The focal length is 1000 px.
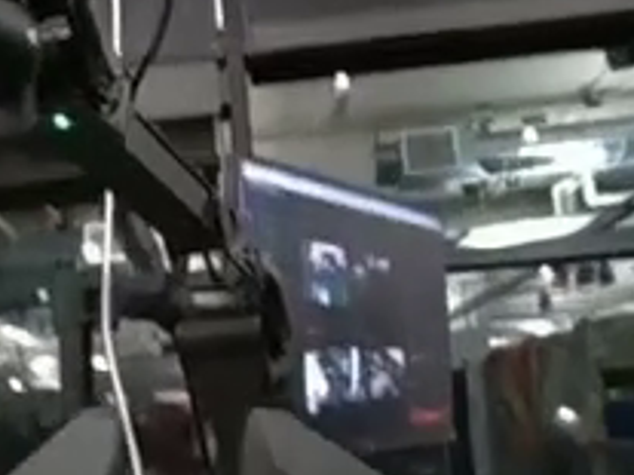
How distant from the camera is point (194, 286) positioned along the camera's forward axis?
2.335 feet

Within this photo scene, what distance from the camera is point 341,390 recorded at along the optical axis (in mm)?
1368

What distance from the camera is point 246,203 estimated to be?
123.6 cm

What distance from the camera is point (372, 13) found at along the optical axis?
161.79 inches

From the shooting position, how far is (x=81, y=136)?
1.814 feet

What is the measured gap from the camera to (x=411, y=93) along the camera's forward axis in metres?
4.291

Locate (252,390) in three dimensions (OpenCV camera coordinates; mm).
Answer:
(-47, 109, 711)

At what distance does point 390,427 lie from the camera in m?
1.463

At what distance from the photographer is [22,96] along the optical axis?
0.516 m

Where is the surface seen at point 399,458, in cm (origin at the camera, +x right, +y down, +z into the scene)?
(11.4, 32.5, 150.4)

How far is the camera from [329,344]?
135.4 cm
